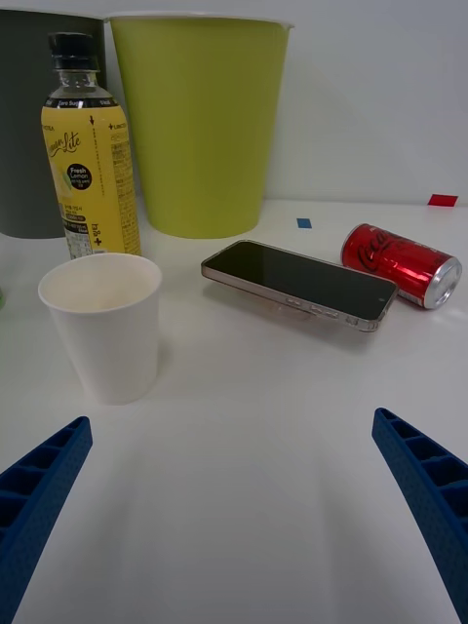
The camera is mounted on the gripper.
Input: What's the distance from my viewpoint to the light green bin at (201, 128)?
Output: The estimated depth of the light green bin at (201, 128) from the camera is 40.8 cm.
Input: Camera distance of the yellow bottle at (90, 155)?
Output: The yellow bottle at (90, 155) is at a depth of 28.2 cm.
Input: camera to the point at (62, 529) longer than camera to the red can at (401, 264)?
Output: nope
Input: Which object lies further away from the lens, the gray bin at (34, 147) or the dark phone at (300, 282)?
Output: Given the gray bin at (34, 147) and the dark phone at (300, 282), the farther one from the lens is the gray bin.
Input: Give me the range from the camera to the white paper cup at (103, 322).
Output: The white paper cup at (103, 322) lies at roughly 20.6 cm from the camera.
